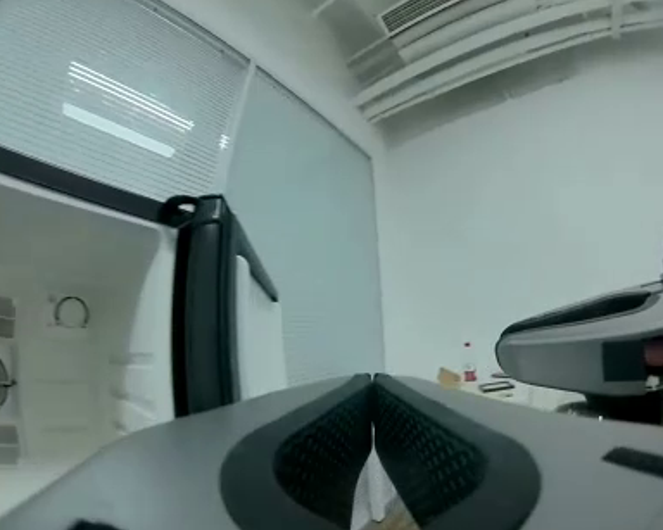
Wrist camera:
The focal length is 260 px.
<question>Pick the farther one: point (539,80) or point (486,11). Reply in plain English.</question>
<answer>Of point (539,80) and point (486,11), the one sitting further away is point (539,80).</answer>
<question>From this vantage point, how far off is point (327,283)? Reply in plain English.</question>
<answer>The distance from the camera to point (327,283) is 1.3 metres.</answer>
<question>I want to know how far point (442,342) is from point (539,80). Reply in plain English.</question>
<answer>The segment joining point (442,342) and point (539,80) has a length of 2.1 metres.</answer>
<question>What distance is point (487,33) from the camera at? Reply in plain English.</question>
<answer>The depth of point (487,33) is 1.1 metres.</answer>
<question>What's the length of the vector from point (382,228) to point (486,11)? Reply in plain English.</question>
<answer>The distance from point (382,228) to point (486,11) is 1.6 metres.</answer>
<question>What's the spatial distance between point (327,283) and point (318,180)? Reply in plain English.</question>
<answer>distance from point (327,283) to point (318,180) is roughly 0.6 metres</answer>
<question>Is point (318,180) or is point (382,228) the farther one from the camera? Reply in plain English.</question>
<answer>Of point (318,180) and point (382,228), the one sitting further away is point (382,228).</answer>
